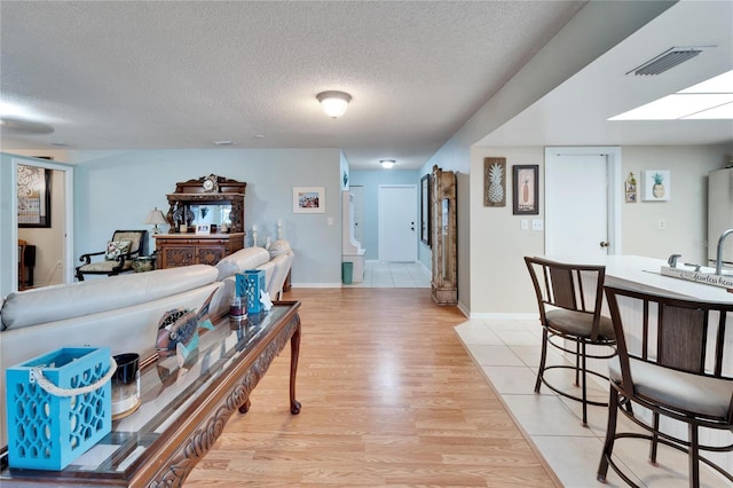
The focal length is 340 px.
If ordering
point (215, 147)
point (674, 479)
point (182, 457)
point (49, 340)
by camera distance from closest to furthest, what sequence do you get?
point (182, 457), point (49, 340), point (674, 479), point (215, 147)

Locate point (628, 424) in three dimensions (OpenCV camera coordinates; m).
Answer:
(1.51, 1.04, 1.94)

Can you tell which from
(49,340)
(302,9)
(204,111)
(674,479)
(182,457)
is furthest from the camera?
(204,111)

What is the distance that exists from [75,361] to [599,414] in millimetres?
2547

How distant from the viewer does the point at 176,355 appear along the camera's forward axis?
46.8 inches

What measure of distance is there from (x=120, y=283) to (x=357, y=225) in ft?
24.5

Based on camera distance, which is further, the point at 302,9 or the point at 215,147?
the point at 215,147

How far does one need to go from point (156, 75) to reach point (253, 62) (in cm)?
94

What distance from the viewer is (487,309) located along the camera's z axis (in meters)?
3.97

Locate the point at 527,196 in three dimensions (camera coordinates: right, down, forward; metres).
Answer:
(1.87, -0.55, 3.89)

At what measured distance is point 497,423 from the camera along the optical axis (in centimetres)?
199

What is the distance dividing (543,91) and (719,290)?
1557mm

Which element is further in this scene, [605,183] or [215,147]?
[215,147]

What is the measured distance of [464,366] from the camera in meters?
2.77

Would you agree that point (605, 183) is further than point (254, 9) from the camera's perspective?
Yes

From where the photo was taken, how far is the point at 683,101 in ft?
8.55

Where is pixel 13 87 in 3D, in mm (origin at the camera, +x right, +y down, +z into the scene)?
(-3263, -1444, 3098)

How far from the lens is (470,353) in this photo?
2.97 metres

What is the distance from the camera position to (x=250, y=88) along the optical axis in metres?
3.11

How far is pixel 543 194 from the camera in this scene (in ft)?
12.7

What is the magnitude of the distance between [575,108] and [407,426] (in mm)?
2594

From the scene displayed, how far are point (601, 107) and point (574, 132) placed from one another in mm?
781

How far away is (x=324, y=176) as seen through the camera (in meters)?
5.88
